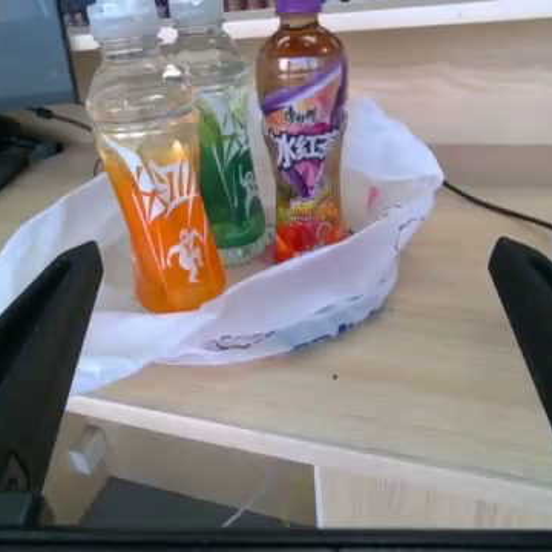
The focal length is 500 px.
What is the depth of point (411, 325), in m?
0.367
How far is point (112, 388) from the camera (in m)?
0.341
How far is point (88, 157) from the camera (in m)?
0.780
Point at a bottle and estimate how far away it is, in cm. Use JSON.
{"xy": [140, 106], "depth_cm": 28.1}
